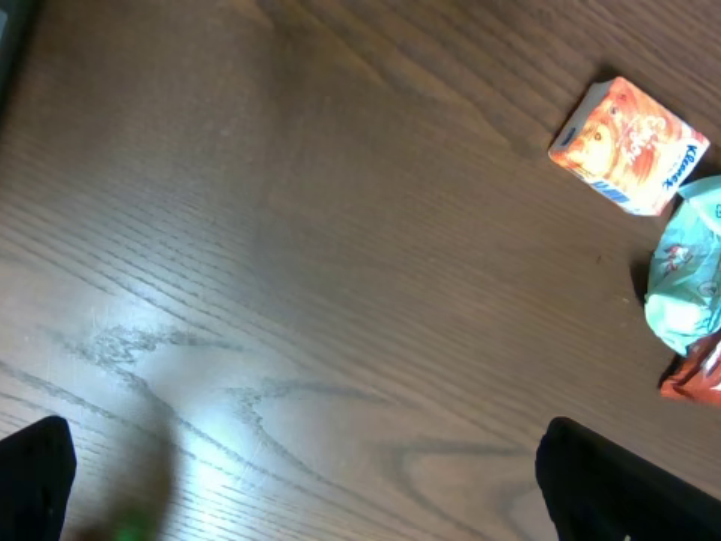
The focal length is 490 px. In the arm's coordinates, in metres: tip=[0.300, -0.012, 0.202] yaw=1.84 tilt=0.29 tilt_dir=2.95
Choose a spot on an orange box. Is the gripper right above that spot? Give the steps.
Orange box: pixel (628, 148)
Going straight down, the gripper lands at: (256, 259)
Gap right in the image ≈ 0.216 m
Gap up in the image ≈ 0.069 m
Image right, in the arm's axes = (cos(yaw), sin(yaw)) = (cos(1.84), sin(1.84)) = (-0.266, 0.964)
Image up, in the arm's axes = (-sin(yaw), cos(yaw)) = (-0.964, -0.266)
Move = gap right × image right + gap up × image up = 0.216 × (-0.266, 0.964) + 0.069 × (-0.964, -0.266) = (-0.124, 0.190) m
Target = tip + move = (0.300, -0.012) + (-0.124, 0.190) = (0.176, 0.178) m
Distance to move = √((-0.124)² + 0.190²) = 0.227 m
Lined up (within 0.02 m)? 0.227 ≥ 0.02, so no
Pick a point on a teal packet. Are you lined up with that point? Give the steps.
Teal packet: pixel (718, 233)
Going straight down, the gripper lands at: (256, 259)
Gap right in the image ≈ 0.281 m
Gap up in the image ≈ 0.019 m
Image right, in the arm's axes = (cos(yaw), sin(yaw)) = (cos(1.84), sin(1.84)) = (-0.266, 0.964)
Image up, in the arm's axes = (-sin(yaw), cos(yaw)) = (-0.964, -0.266)
Move = gap right × image right + gap up × image up = 0.281 × (-0.266, 0.964) + 0.019 × (-0.964, -0.266) = (-0.093, 0.266) m
Target = tip + move = (0.300, -0.012) + (-0.093, 0.266) = (0.207, 0.254) m
Distance to move = √((-0.093)² + 0.266²) = 0.282 m
Lined up (within 0.02 m)? 0.282 ≥ 0.02, so no
